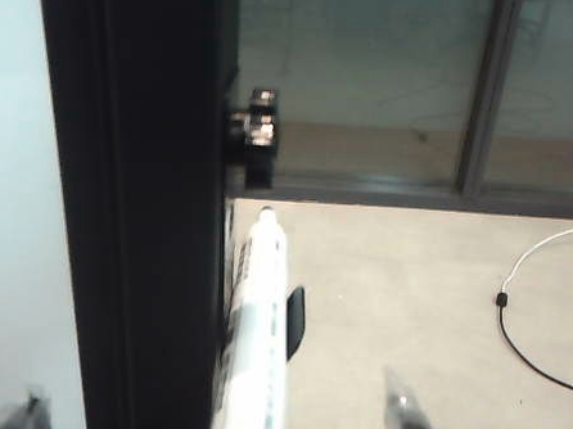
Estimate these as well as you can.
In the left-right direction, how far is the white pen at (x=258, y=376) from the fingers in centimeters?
right 0.6 cm
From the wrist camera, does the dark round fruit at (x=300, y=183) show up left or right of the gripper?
dark round fruit not found
